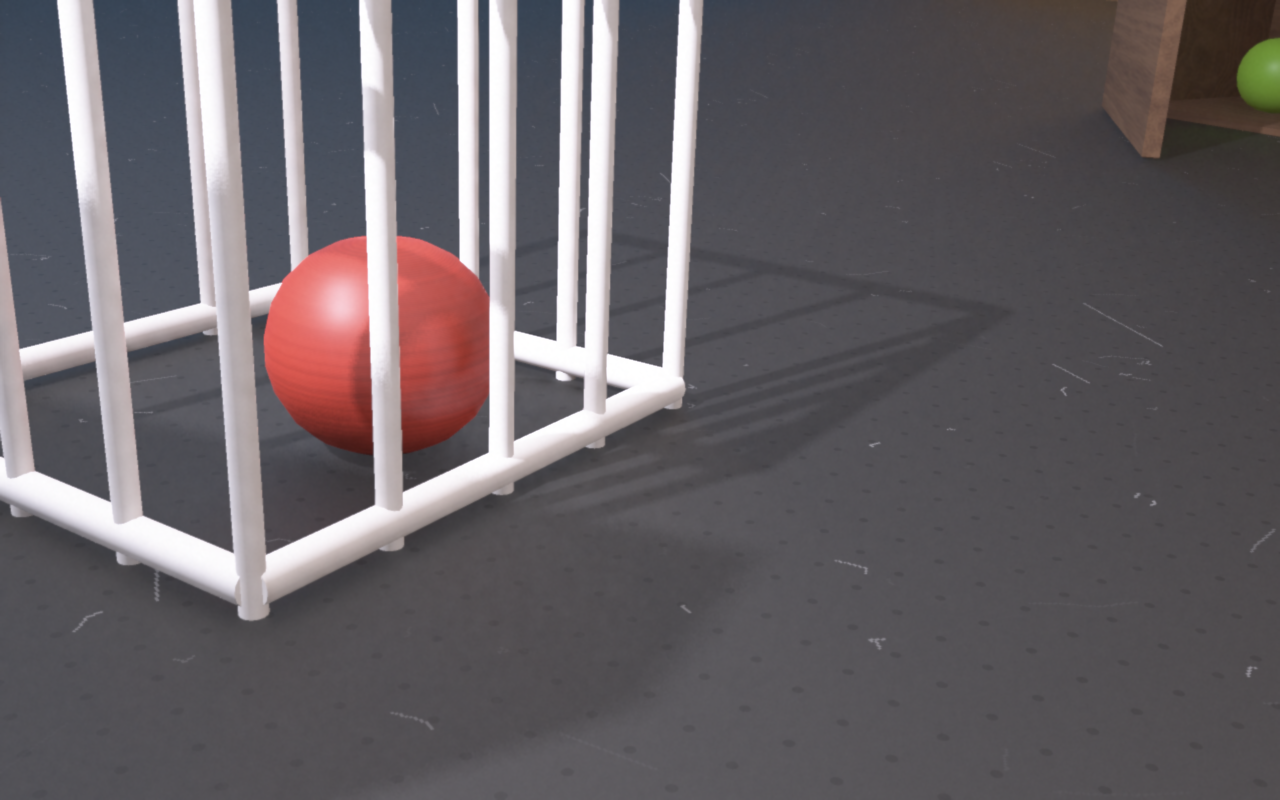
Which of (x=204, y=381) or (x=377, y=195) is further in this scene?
(x=204, y=381)

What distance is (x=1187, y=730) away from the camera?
0.311 m

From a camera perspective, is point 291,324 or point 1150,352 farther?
point 1150,352

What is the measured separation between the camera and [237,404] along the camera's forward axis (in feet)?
1.056

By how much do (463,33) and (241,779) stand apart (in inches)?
12.45

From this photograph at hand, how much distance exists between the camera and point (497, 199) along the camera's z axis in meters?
0.389

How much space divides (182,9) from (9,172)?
1.378 ft

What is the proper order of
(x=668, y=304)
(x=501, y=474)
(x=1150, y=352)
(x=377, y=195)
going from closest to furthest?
1. (x=377, y=195)
2. (x=501, y=474)
3. (x=668, y=304)
4. (x=1150, y=352)

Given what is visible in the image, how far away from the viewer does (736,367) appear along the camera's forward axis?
1.803 feet

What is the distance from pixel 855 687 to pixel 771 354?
26.0 cm

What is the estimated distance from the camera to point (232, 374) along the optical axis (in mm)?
319

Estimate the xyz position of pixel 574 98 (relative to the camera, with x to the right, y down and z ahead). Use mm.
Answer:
(-24, -110, 489)

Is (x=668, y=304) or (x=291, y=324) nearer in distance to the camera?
(x=291, y=324)

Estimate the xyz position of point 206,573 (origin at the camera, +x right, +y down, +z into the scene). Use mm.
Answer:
(-112, 45, 344)

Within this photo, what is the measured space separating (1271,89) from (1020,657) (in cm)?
119.6

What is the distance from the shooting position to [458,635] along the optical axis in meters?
0.339

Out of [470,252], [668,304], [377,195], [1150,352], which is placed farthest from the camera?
[1150,352]

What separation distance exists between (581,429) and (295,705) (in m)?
0.164

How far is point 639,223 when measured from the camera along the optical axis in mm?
798

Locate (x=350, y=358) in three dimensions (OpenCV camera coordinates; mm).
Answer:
(-88, -13, 407)

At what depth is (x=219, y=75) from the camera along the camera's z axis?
0.296m

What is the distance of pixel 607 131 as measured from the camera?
16.70 inches

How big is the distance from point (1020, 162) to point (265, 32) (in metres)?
1.174
